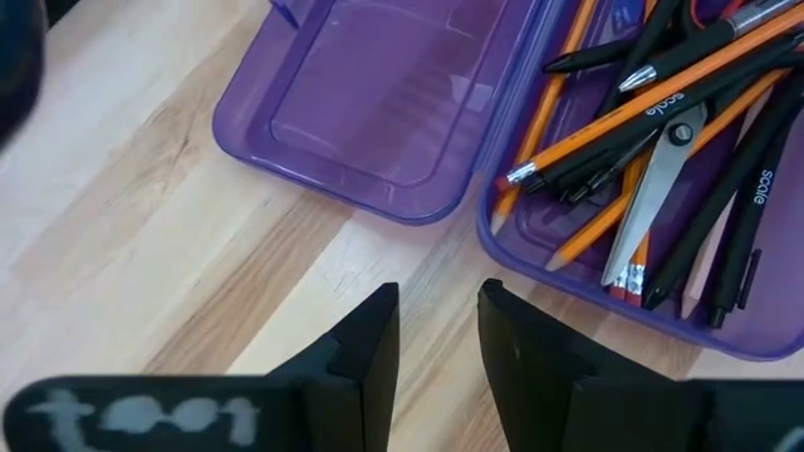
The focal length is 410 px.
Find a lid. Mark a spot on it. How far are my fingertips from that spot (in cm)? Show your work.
Where the fingertips would meet: pixel (442, 301), depth: about 11.0 cm
Lid: pixel (358, 104), depth: about 22.5 cm
Ahead = object depth - fingertip depth = 22.5 - 11.0 = 11.5 cm
Right of the fingertips: about -3.6 cm
Down from the fingertips: about -8.8 cm
Straight-line distance = sqrt(ahead^2 + right^2 + down^2) = sqrt(11.5^2 + (-3.6)^2 + (-8.8)^2) = 14.9 cm
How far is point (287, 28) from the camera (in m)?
0.23
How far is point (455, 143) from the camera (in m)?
0.22
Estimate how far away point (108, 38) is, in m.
0.24
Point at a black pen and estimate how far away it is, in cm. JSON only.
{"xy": [783, 101], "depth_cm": 20.0}
